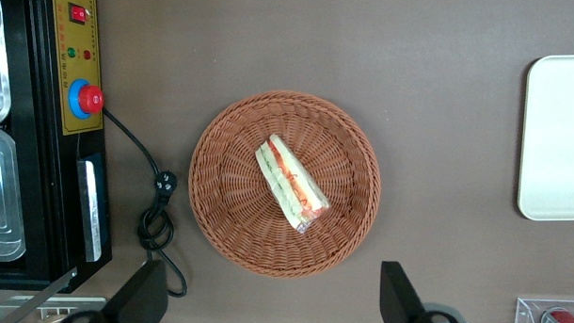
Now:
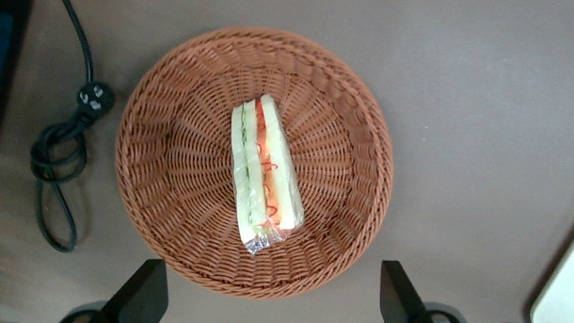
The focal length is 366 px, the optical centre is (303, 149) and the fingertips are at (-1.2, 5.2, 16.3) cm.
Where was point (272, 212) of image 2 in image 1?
[304, 203]
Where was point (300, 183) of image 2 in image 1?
[318, 182]
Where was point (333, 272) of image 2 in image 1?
[364, 232]
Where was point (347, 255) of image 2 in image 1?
[368, 216]
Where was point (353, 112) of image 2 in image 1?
[331, 122]
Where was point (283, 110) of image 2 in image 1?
[287, 139]
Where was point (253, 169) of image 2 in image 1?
[283, 183]
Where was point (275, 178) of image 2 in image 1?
[298, 182]
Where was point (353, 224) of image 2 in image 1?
[363, 194]
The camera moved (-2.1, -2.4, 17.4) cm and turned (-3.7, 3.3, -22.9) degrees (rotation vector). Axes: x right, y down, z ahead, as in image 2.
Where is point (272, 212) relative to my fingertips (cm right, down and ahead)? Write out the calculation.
In image 1: (304, 203)
Lens distortion: small
With the camera's turn undone = (304, 203) rotated by (3.7, -3.3, 22.9) degrees = (267, 172)
Disparity in y = 172 − 212 = -40 px
Pixels from centre = 172 − 149 = 23 px
Depth = (focal length × move down − pixels from centre × move ahead) ÷ disparity = (366 × (-2.4) − 23 × 17.4) ÷ (-40) = (-878.4 − 400.2) ÷ (-40) = -1278.6 ÷ (-40) = 32.0 cm
Right of the camera = (x − centre x) × depth ÷ focal length = (272 − 303) × 32.0 ÷ 366 = -2.7 cm
Down from the camera = (y − centre y) × depth ÷ focal length = (212 − 149) × 32.0 ÷ 366 = 5.5 cm
From the fingertips = (right, down, depth) − fingertips = (-2.7, 5.5, 32.0) − (-1.2, 5.2, 16.3) = (-1.5, 0.3, 15.7) cm
Between the fingers? no
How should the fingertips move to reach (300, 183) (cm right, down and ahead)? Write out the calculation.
In image 1: (318, 182)
Lens distortion: small
With the camera's turn undone = (318, 182) rotated by (3.7, -3.3, 22.9) degrees = (288, 158)
Disparity in y = 158 − 183 = -25 px
Pixels from centre = 158 − 149 = 9 px
Depth = (focal length × move down − pixels from centre × move ahead) ÷ disparity = (366 × (-2.4) − 9 × 17.4) ÷ (-25) = (-878.4 − 156.6) ÷ (-25) = -1035 ÷ (-25) = 41.4 cm
Right of the camera = (x − centre x) × depth ÷ focal length = (300 − 303) × 41.4 ÷ 366 = -0.3 cm
Down from the camera = (y − centre y) × depth ÷ focal length = (183 − 149) × 41.4 ÷ 366 = 3.8 cm
From the fingertips = (right, down, depth) − fingertips = (-0.3, 3.8, 41.4) − (-1.2, 5.2, 16.3) = (0.9, -1.4, 25.1) cm
Between the fingers? no
